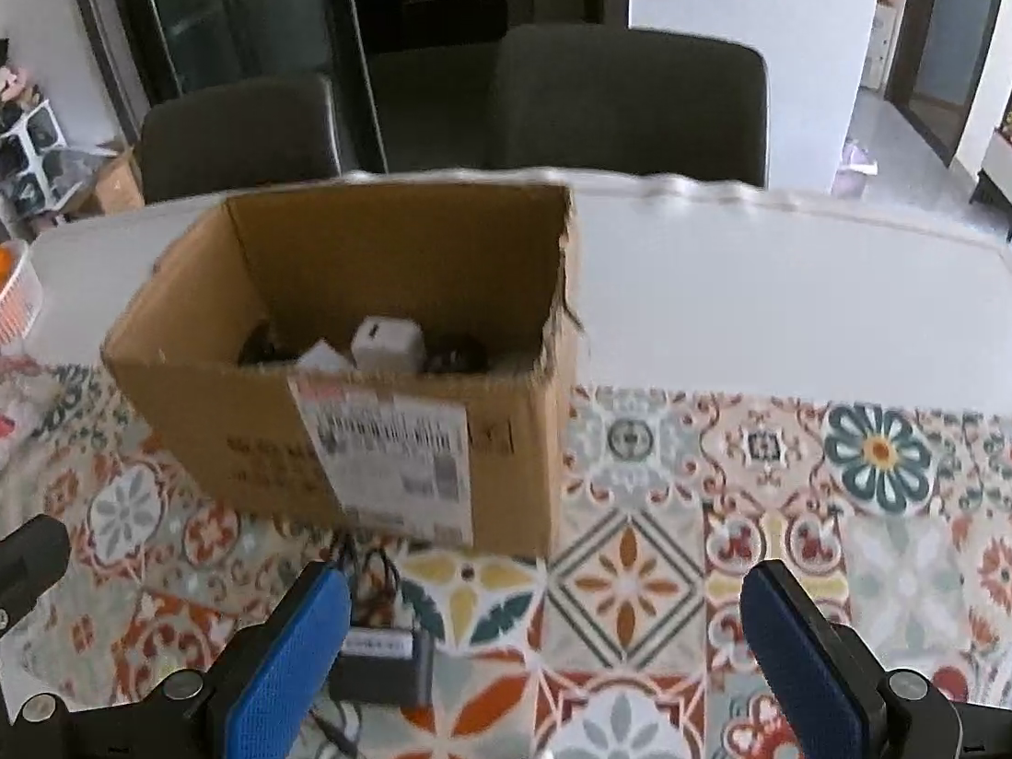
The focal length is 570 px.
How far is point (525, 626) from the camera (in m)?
0.299
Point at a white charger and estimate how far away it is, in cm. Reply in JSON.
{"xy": [385, 344], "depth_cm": 35.7}
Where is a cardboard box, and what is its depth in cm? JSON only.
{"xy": [456, 461], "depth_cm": 23.5}
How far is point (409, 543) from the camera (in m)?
0.329
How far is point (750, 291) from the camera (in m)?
0.454
